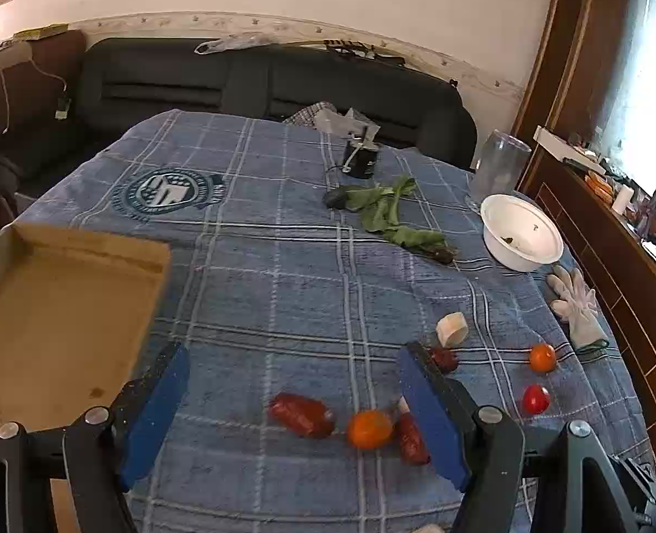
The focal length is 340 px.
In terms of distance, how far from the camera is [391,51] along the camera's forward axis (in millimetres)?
1274

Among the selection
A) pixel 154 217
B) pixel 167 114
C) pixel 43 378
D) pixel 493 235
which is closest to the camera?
pixel 43 378

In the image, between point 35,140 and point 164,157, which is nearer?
point 164,157

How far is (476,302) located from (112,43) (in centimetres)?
174.2

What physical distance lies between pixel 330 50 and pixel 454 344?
1.322m

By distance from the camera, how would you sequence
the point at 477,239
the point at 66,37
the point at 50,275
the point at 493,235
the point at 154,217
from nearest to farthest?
the point at 50,275 < the point at 154,217 < the point at 493,235 < the point at 477,239 < the point at 66,37

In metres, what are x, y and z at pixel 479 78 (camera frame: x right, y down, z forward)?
(0.744, -0.878, 1.311)

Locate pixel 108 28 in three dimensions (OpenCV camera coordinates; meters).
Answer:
(-1.098, -1.236, 1.134)

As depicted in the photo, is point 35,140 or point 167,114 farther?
point 35,140

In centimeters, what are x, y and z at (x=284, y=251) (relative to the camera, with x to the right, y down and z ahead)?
(-4.6, -1.6, 36.1)

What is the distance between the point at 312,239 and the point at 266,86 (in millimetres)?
1060

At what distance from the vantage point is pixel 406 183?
54.1 cm

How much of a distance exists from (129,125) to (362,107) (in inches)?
39.08

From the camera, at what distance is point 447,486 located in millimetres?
210

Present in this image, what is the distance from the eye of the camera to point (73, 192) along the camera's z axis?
0.348m

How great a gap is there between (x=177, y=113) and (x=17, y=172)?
0.875 m

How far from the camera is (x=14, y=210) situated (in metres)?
0.894

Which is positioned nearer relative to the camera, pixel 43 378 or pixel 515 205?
pixel 43 378

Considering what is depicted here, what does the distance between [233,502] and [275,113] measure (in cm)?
129.9

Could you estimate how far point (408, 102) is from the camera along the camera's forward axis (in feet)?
4.048

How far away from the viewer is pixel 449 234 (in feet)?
1.576

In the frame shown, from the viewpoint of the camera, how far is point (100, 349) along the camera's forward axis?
0.727 ft

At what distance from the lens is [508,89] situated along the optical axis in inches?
52.16
